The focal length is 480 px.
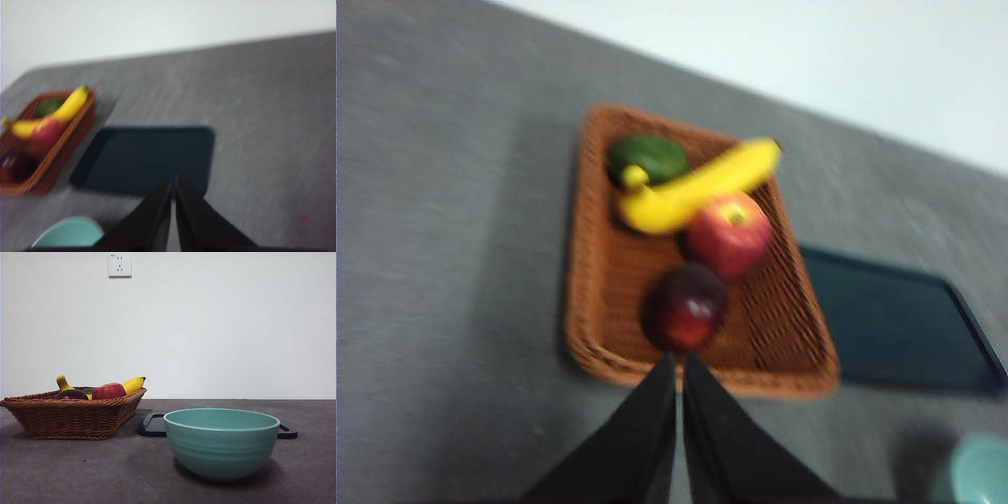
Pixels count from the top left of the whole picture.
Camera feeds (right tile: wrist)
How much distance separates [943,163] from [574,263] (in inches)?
31.19

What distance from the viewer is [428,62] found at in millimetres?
494

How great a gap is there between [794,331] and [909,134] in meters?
0.64

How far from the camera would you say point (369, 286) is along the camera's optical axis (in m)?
0.32

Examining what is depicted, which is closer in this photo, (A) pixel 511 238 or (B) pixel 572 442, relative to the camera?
(B) pixel 572 442

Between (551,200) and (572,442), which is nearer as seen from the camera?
(572,442)

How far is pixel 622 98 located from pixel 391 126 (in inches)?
10.42

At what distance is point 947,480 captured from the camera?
337 millimetres

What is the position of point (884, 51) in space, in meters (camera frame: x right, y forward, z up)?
(0.311, 0.728, 0.305)

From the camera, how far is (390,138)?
0.41 m

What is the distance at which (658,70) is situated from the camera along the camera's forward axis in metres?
0.68

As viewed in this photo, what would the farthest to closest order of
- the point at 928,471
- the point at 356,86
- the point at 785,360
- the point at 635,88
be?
the point at 635,88 > the point at 356,86 > the point at 928,471 > the point at 785,360

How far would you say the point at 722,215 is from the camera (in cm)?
39.4

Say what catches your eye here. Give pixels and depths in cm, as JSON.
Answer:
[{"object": "red fruit", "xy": [729, 234], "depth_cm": 38.3}, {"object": "basket", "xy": [598, 263], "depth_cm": 35.3}, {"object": "plum", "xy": [685, 305], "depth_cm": 32.5}]

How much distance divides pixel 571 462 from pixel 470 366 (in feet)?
0.87

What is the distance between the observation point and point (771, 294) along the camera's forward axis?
1.346 feet

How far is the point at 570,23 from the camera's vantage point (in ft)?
2.15

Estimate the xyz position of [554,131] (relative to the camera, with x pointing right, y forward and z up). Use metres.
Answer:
(-0.130, 0.499, 0.126)
